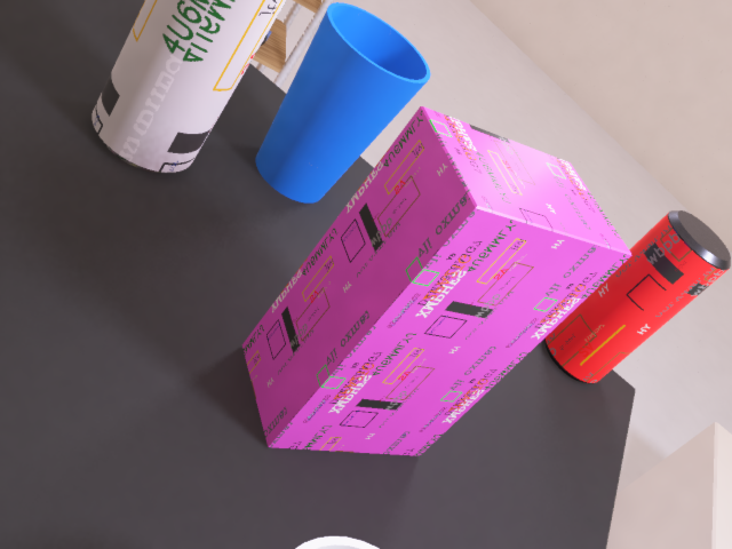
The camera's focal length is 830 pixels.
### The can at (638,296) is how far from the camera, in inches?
Approximately 21.7 inches

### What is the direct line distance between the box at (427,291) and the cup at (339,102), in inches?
Approximately 8.0 inches

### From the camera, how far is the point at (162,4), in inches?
Approximately 16.8 inches

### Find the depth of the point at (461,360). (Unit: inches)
Approximately 15.2 inches

